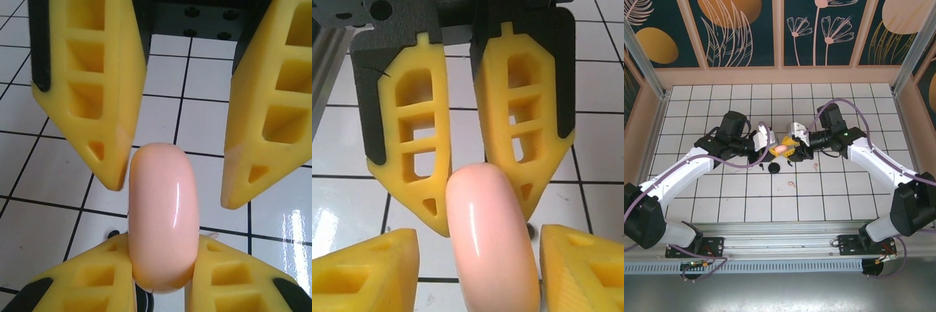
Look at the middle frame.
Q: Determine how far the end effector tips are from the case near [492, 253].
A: ~0.015 m
